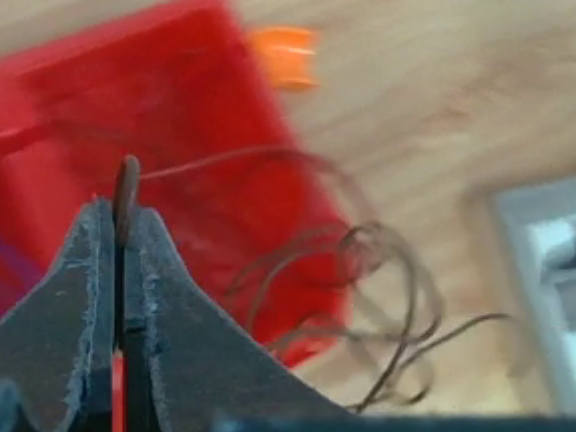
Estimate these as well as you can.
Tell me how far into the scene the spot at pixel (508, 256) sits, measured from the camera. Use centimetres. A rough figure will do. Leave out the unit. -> 52
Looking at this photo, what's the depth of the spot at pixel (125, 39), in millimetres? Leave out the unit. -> 371
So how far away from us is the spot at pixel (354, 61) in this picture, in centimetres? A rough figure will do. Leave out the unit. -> 53
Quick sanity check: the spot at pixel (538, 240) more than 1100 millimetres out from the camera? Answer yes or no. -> No.
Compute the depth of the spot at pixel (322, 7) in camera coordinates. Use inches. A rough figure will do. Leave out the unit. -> 21
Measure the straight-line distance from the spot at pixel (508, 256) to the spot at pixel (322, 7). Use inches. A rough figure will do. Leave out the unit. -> 7
